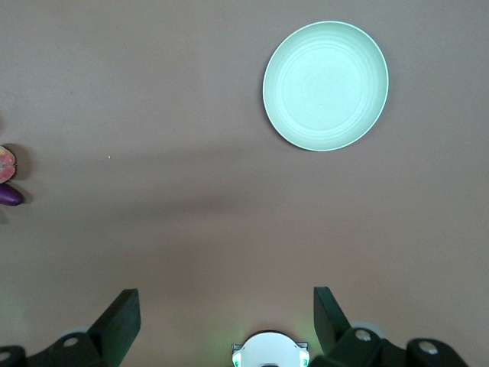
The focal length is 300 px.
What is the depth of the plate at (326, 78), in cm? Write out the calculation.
Real span: about 22.5 cm
Edges: (325, 21), (325, 150)
Span in the image = 150 - 21 = 129 px
Distance from the camera = focal length * real span / span in the image = 300 * 22.5 / 129 = 52.3 cm
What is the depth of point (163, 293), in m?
0.70
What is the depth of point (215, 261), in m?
0.67
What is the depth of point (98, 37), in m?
0.55
